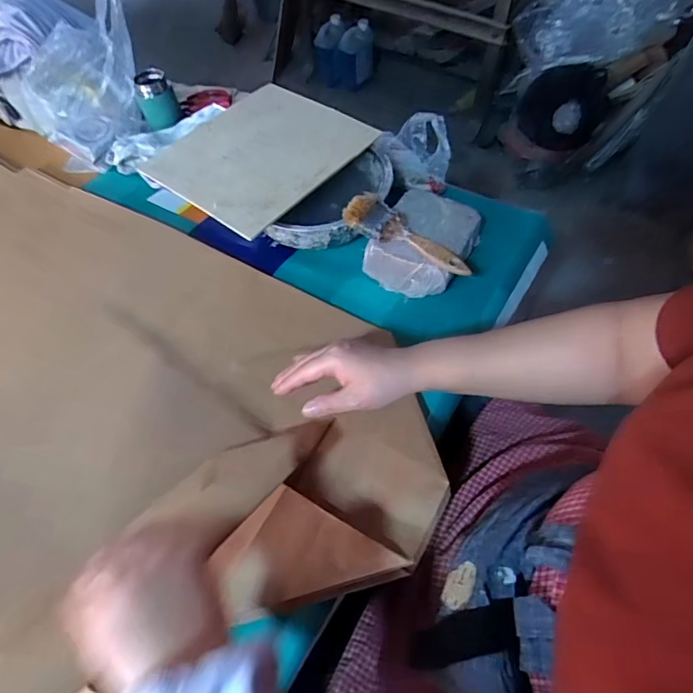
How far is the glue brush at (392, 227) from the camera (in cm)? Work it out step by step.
Edges: (349, 202), (471, 275)
Physical span across the line of sight ≈ 17.9 cm
Span in the image = √((471 − 349)² + (275 − 202)²) = 142 px
Focal length ≈ 460 px
Distance = focal length × physical span ÷ span in the image = 460 × 17.9 ÷ 142 = 58.0 cm
